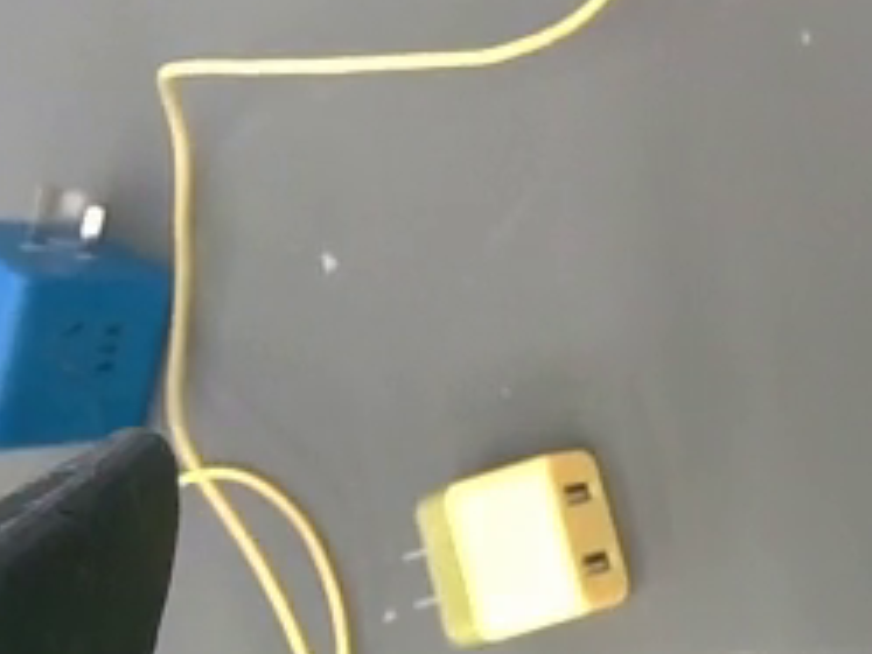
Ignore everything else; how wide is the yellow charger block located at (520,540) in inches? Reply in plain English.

To fit around the yellow charger block located at (520,540), the fingers should spread 2.0 inches.

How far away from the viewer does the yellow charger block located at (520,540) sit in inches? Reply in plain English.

The estimated depth of the yellow charger block located at (520,540) from the camera is 13.5 inches.

